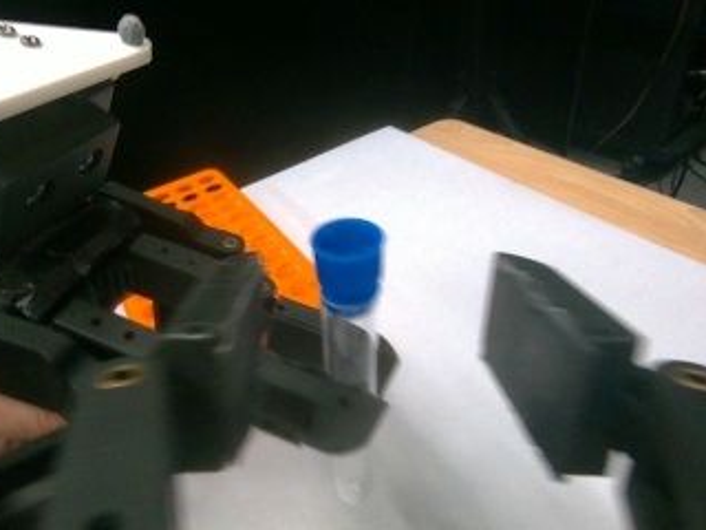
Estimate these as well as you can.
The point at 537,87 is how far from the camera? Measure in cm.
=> 147.3 centimetres
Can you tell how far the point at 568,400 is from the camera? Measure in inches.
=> 2.9 inches
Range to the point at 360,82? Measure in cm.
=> 130.5 centimetres
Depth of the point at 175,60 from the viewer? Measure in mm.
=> 919 millimetres
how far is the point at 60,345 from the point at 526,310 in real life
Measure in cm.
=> 11.1 centimetres
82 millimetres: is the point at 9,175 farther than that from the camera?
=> Yes
